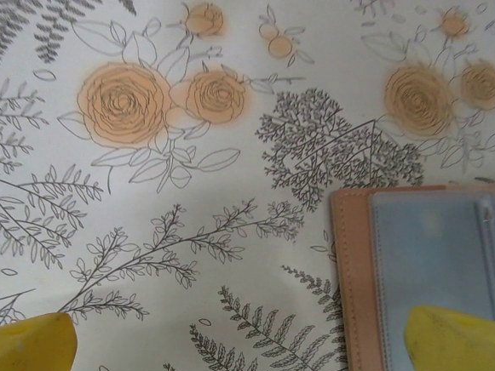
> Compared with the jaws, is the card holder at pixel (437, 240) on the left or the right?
Right
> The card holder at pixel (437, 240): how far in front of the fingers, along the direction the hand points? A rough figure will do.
7 centimeters
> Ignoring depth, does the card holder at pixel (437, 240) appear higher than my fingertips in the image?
Yes
